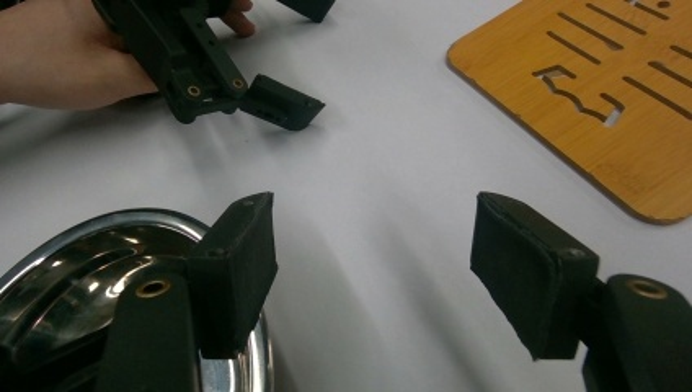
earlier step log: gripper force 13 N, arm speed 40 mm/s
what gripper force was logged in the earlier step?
The logged gripper force was 13 N.
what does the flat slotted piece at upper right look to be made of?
It looks like wood, possibly bamboo.
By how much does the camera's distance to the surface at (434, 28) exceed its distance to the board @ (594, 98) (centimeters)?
approx. 5.0 centimeters
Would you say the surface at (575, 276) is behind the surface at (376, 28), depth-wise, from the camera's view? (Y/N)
N
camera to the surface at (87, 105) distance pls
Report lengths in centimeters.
approx. 21.4 centimeters
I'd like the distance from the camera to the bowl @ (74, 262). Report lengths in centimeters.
approx. 16.0 centimeters
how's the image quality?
Slightly soft and grainy, dim lighting
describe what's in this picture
A wrist view of two dark gripper fingers over a white surface, with a shiny round metal dish at lower left, a slotted wooden board at upper right, and a hand by another dark gripper at upper left.
